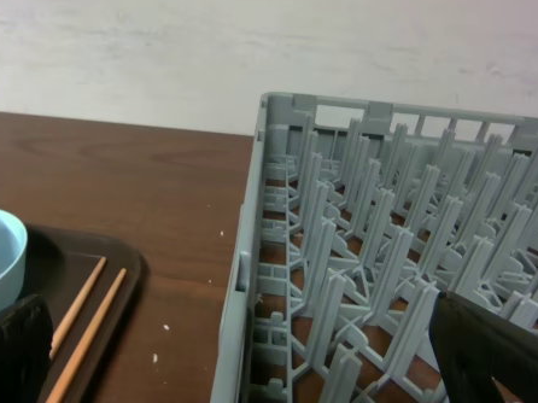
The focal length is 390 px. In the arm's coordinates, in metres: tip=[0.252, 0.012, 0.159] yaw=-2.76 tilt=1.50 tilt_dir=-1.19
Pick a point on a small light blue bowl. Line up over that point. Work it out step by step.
Small light blue bowl: pixel (0, 228)
Spot straight below the gripper: below the picture
Gap right in the picture ≈ -0.192 m
Gap up in the picture ≈ 0.202 m
Picture right, in the arm's axes = (cos(yaw), sin(yaw)) = (cos(-2.76), sin(-2.76)) = (-0.928, -0.372)
Picture up, in the arm's axes = (-sin(yaw), cos(yaw)) = (0.372, -0.928)
Move = gap right · picture right + gap up · picture up = -0.192 · (-0.928, -0.372) + 0.202 · (0.372, -0.928) = (0.253, -0.116) m
Target = tip + move = (0.252, 0.012) + (0.253, -0.116) = (0.505, -0.104) m
Distance to move = √(0.253² + (-0.116)²) = 0.278 m
Lined up before the move (within 0.02 m)? 0.278 ≥ 0.02, so no
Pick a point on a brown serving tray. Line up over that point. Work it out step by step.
Brown serving tray: pixel (64, 252)
Spot straight below the gripper: below the picture
Gap right in the picture ≈ -0.147 m
Gap up in the picture ≈ 0.213 m
Picture right, in the arm's axes = (cos(yaw), sin(yaw)) = (cos(-2.76), sin(-2.76)) = (-0.928, -0.372)
Picture up, in the arm's axes = (-sin(yaw), cos(yaw)) = (0.372, -0.928)
Move = gap right · picture right + gap up · picture up = -0.147 · (-0.928, -0.372) + 0.213 · (0.372, -0.928) = (0.216, -0.143) m
Target = tip + move = (0.252, 0.012) + (0.216, -0.143) = (0.468, -0.131) m
Distance to move = √(0.216² + (-0.143)²) = 0.259 m
Lined up before the move (within 0.02 m)? 0.259 ≥ 0.02, so no
